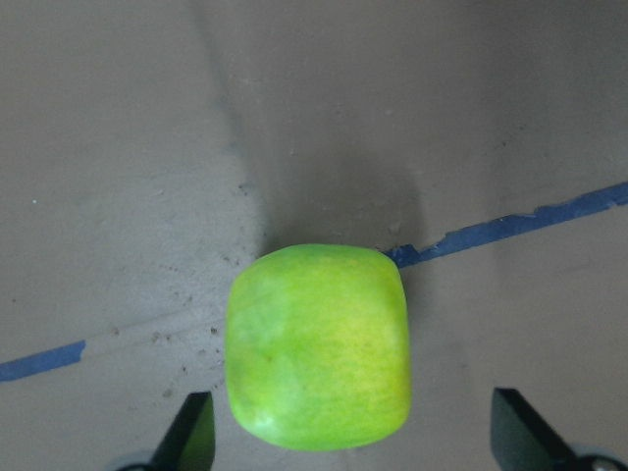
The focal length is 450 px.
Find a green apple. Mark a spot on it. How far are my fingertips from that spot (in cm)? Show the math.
Where the fingertips would meet: at (350, 402), depth ≈ 16.0 cm
Green apple: at (317, 350), depth ≈ 14.6 cm
Forward = object depth - fingertip depth = 14.6 - 16.0 = -1.4 cm
Right of the fingertips ≈ -1.2 cm
Down from the fingertips ≈ -2.2 cm
Distance = √(forward² + right² + down²) = √((-1.4)² + (-1.2)² + (-2.2)²) = 2.9 cm
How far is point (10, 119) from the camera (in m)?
0.200
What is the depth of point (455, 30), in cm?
19.2
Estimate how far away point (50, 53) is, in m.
0.194
